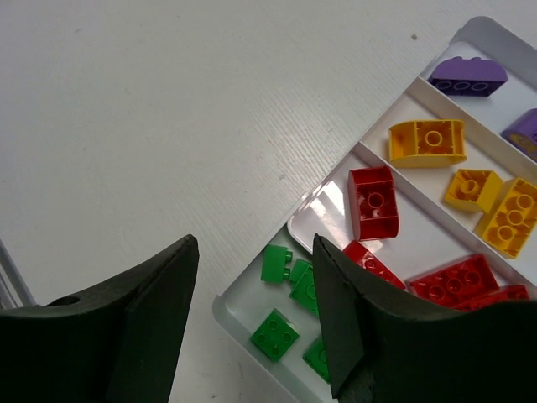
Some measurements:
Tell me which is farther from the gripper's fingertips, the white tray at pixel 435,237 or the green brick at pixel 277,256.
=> The white tray
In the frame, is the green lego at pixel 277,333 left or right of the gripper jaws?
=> Right
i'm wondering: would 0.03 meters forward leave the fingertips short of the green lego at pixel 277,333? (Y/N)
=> N
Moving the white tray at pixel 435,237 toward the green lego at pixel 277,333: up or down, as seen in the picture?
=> Down
